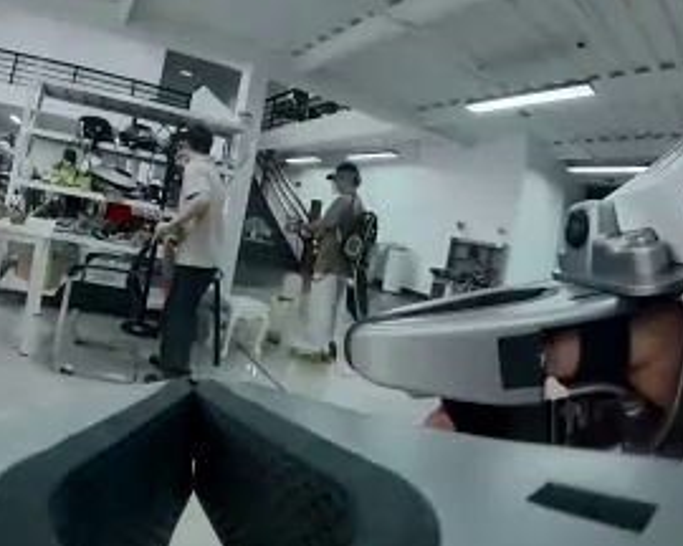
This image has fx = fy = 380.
<question>Looking at this photo, what's the depth of the spot at x=269, y=16? Give it in feet.</question>
<answer>Roughly 9.7 feet from the viewpoint.</answer>
<question>what is distance of the spot at x=266, y=319 to the camera
Give it in feet.</question>
<answer>Roughly 10.0 feet from the viewpoint.</answer>
<question>I'd like the distance from the camera to the spot at x=284, y=49. Give it in feet.</question>
<answer>11.9 feet.</answer>
